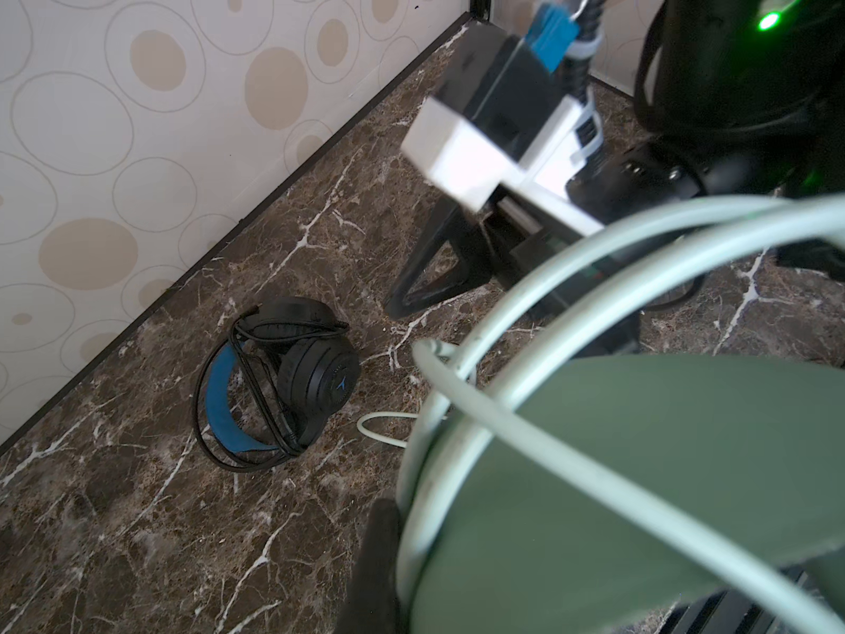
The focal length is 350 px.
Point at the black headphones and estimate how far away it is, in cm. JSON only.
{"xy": [295, 328], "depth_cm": 40.1}
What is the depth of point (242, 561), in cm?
42.0
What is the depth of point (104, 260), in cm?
49.0
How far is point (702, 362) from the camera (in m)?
0.076
